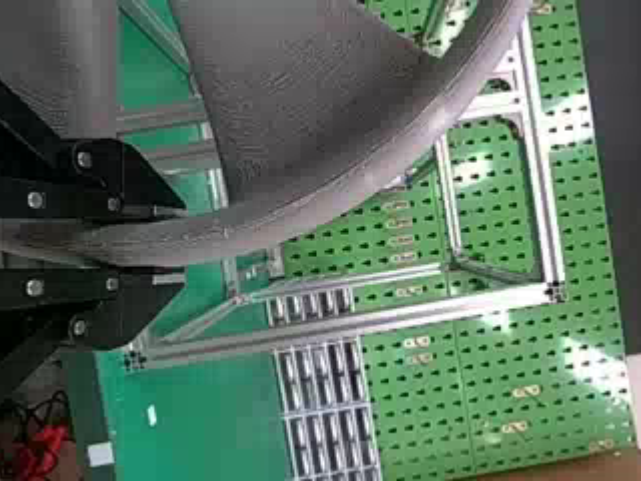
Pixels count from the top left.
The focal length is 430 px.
Tell me how far into the scene the surface at [477, 145] sits, measured from the camera. [m] Leave out the unit.
1.23

distance camera the surface at [597, 457]
[m] Leave out the unit.
1.21

distance camera the surface at [503, 359]
[m] Leave out the unit.
1.23

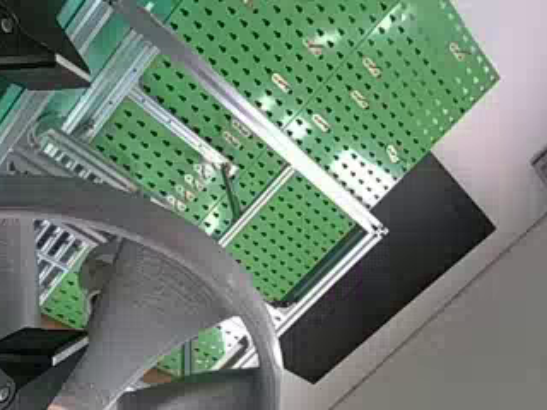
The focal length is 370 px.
Tell me how far into the scene the surface at [52, 299] sits, measured from the camera. [m] Leave out the unit.
1.36

distance camera the surface at [332, 316]
[m] Leave out the unit.
1.79

distance camera the surface at [183, 197]
[m] Leave out the unit.
1.31

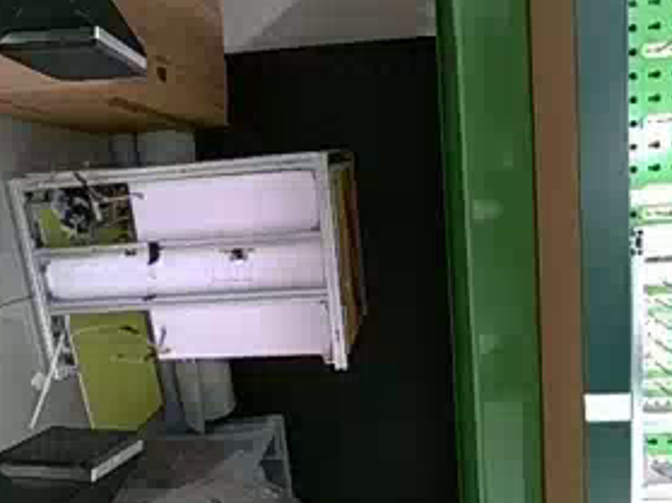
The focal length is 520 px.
Tell me how far into the scene the white-panelled cart seen at [227, 205] sits, measured from the camera. [m] Leave out the unit.
0.87

distance camera the surface at [415, 8]
[m] Leave out the unit.
1.18

distance camera the surface at [169, 104]
[m] Leave out the unit.
0.90

